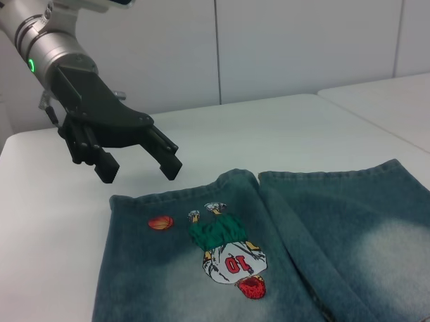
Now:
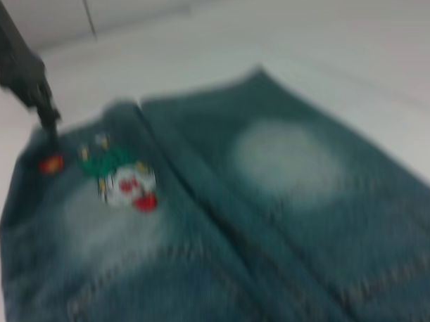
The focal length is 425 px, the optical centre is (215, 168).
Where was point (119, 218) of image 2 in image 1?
[221, 299]
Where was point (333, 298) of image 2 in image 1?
out of view
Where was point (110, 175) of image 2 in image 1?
[217, 249]
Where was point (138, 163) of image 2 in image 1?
[250, 243]
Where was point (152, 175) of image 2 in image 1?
[263, 259]
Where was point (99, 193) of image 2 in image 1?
[204, 265]
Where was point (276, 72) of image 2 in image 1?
[412, 169]
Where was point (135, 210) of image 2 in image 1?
[240, 295]
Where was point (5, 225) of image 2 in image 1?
[103, 278]
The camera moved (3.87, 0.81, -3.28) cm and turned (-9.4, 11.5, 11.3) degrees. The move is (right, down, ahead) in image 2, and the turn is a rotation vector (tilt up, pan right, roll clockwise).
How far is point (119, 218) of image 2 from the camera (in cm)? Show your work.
In image 1: (221, 299)
Lens distortion: small
Without the rotation = (221, 299) rotated by (9.4, -11.5, -11.3) degrees = (155, 232)
Disparity in x = 155 - 119 = 36 px
Pixels from centre = 155 - 215 = -60 px
Depth = (focal length * move right - pixels from centre * move ahead) / disparity = (425 * 3.87 - (-60) * (-3.28)) / 36 = (1644.75 - 196.8) / 36 = 1447.95 / 36 = 40.2 cm
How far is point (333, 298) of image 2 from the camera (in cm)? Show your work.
In image 1: out of view, so can't triangulate
Depth ≈ 30.4 cm
